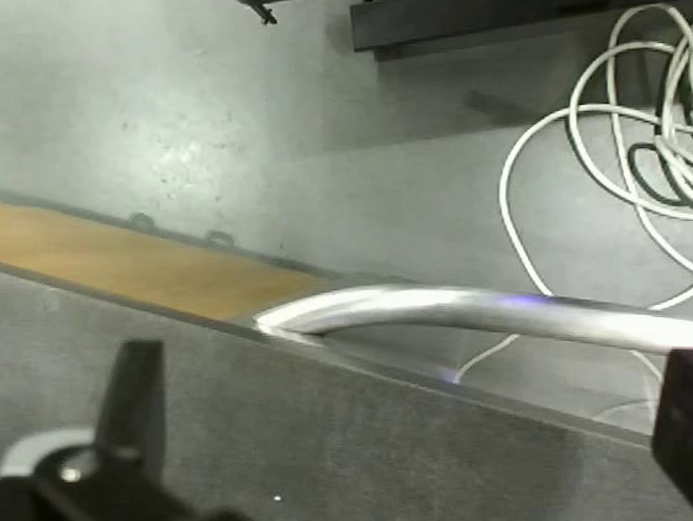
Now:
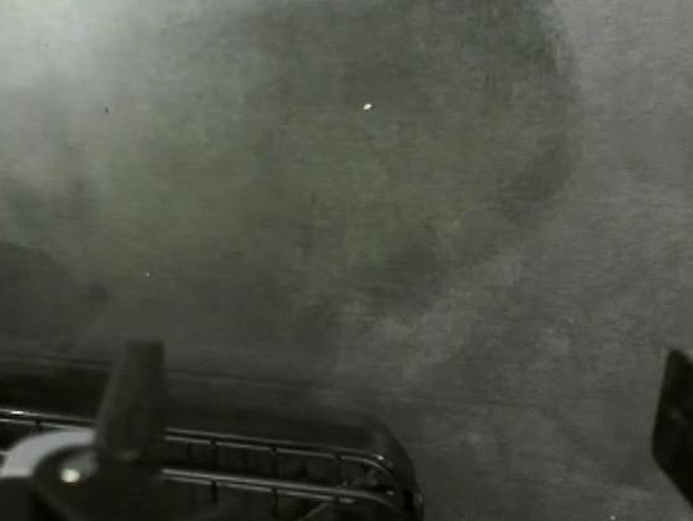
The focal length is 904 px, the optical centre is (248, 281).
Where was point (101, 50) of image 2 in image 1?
[78, 387]
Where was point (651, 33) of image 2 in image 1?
[510, 506]
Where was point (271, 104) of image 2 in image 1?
[201, 470]
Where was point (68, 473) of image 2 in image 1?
on the gripper
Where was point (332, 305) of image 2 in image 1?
out of view
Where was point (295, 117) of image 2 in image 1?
[217, 487]
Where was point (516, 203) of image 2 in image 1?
out of view
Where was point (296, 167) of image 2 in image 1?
out of view
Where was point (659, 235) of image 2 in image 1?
out of view
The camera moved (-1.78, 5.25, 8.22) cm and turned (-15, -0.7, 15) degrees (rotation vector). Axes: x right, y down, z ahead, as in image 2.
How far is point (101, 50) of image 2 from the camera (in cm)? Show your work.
Match in image 1: (78, 387)
Lens distortion: small
Without the rotation = (78, 387) rotated by (15, 0.7, -15) degrees = (92, 191)
Disparity in y = 191 - 50 = 141 px
Pixels from centre = 191 - 281 = -90 px
Depth = (focal length · move down - pixels from centre · move ahead) / disparity = (904 · 5.25 - (-90) · 8.22) / 141 = (4746 - (-739.8)) / 141 = 5485.8 / 141 = 38.9 cm
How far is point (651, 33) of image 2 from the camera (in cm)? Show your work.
Match in image 1: (510, 506)
Lens distortion: small
Without the rotation = (510, 506) rotated by (15, 0.7, -15) degrees = (535, 193)
Disparity in y = 193 - 33 = 160 px
Pixels from centre = 193 - 281 = -88 px
Depth = (focal length · move down - pixels from centre · move ahead) / disparity = (904 · 5.25 - (-88) · 8.22) / 160 = (4746 - (-723.36)) / 160 = 5469.36 / 160 = 34.2 cm
